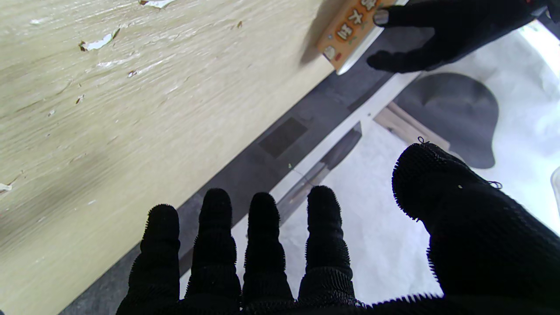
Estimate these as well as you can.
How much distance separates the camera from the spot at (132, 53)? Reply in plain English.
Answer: 11.9 cm, roughly.
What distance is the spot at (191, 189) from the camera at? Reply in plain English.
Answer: Somewhere near 41.2 cm.
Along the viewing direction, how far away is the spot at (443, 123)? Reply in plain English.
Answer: It's about 74.2 cm away.
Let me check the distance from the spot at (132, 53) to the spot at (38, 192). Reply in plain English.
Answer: My estimate is 10.0 cm.
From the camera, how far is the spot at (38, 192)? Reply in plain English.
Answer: It's roughly 13.7 cm from the lens.
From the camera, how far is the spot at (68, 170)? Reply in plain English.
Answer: The camera is 14.3 cm from the spot at (68, 170).
